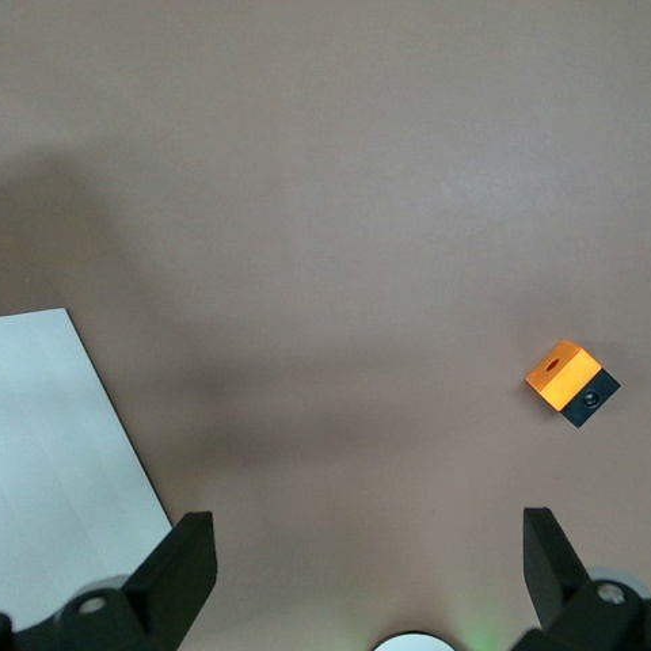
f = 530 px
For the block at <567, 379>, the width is 8.7cm.
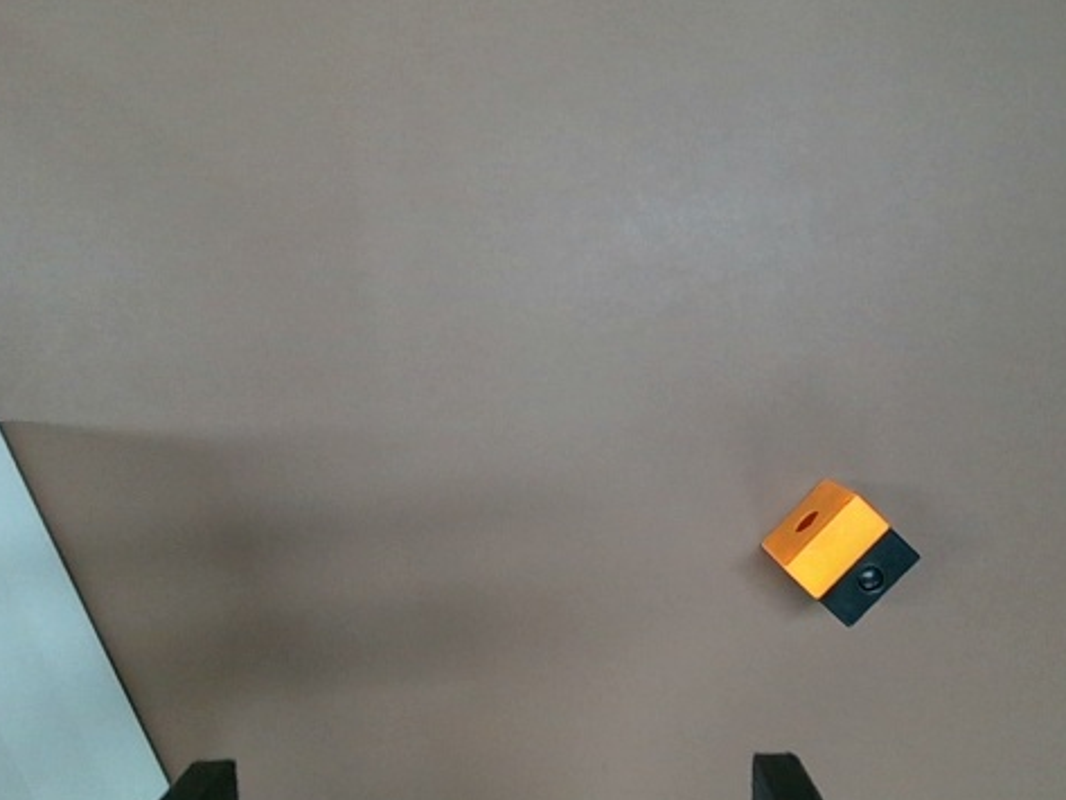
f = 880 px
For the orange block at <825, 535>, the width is 7.0cm.
